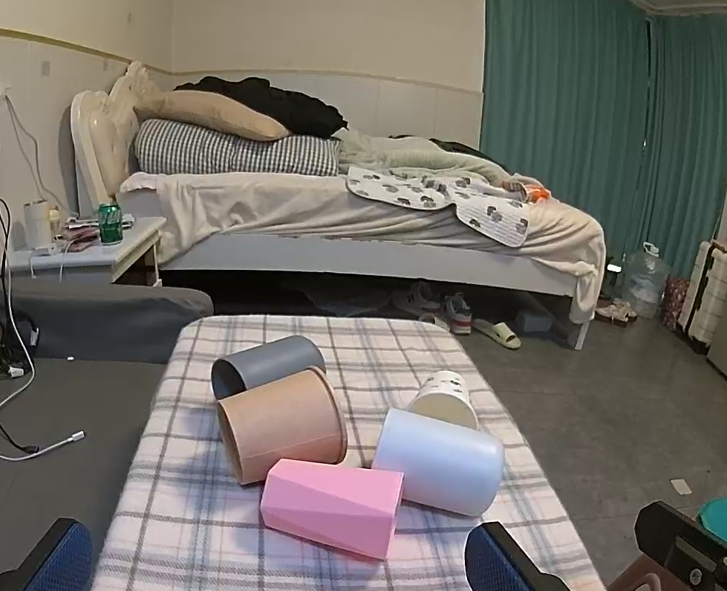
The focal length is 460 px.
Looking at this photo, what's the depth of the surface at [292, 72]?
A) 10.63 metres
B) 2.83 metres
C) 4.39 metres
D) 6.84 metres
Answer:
B) 2.83 metres
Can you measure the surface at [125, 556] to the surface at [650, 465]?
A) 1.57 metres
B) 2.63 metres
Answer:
A) 1.57 metres
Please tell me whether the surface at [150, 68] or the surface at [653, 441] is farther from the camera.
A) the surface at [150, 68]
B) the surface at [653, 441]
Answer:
A) the surface at [150, 68]
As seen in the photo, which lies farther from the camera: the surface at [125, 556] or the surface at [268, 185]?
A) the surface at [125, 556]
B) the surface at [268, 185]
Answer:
B) the surface at [268, 185]
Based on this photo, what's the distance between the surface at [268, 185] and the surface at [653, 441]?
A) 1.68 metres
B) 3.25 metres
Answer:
A) 1.68 metres
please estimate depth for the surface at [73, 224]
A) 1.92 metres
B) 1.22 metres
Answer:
B) 1.22 metres
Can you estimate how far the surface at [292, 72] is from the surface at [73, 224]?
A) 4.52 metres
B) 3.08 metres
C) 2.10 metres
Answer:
C) 2.10 metres
